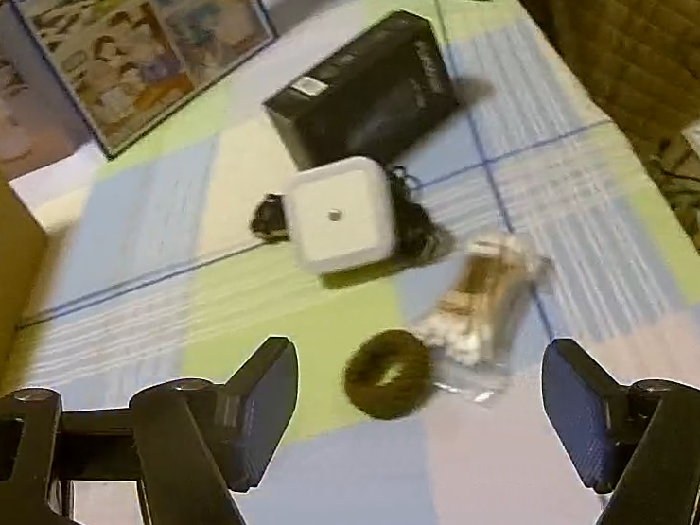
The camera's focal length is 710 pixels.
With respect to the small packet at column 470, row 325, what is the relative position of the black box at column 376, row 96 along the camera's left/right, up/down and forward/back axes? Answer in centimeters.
Left 5.7 centimeters; up 13.4 centimeters; forward 12.9 centimeters
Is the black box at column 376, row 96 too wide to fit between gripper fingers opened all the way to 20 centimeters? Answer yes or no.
No
